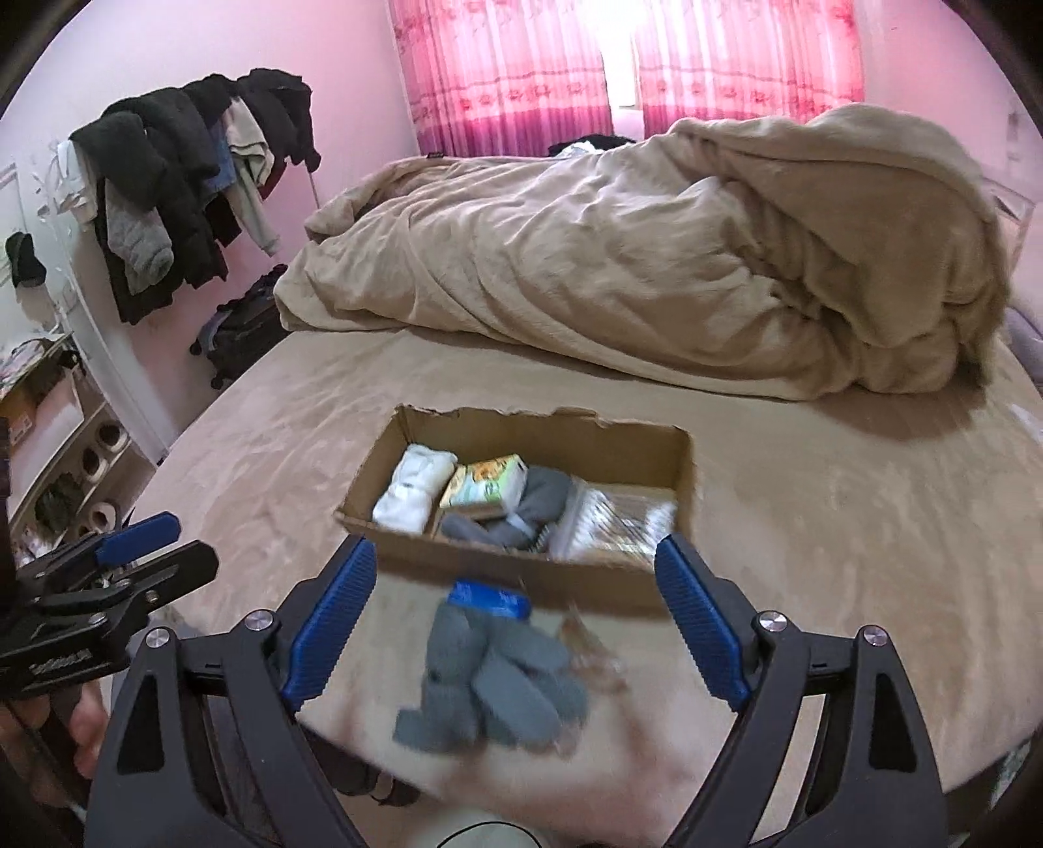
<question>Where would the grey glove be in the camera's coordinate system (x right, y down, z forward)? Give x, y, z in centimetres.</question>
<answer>[-1.4, 14.3, 19.8]</answer>
